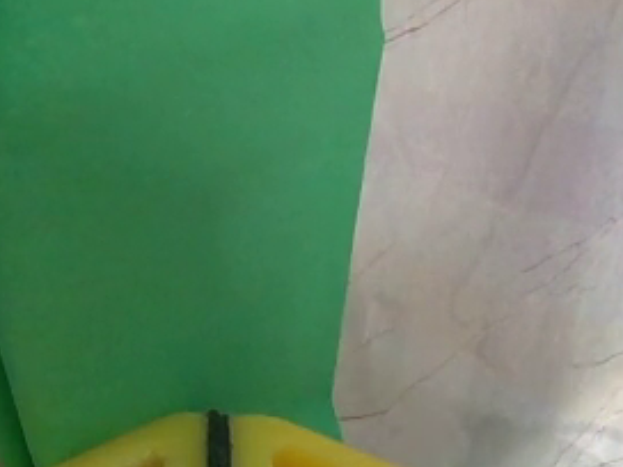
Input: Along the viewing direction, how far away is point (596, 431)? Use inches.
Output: Looks like 7.5 in.
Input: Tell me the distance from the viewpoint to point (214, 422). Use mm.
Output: It's 88 mm away.
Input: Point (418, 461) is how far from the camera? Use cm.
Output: 13.7 cm, roughly.
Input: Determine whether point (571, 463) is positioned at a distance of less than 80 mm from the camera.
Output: No.
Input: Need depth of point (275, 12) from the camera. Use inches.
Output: The camera is 3.4 in from point (275, 12).
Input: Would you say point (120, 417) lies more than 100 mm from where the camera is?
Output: No.
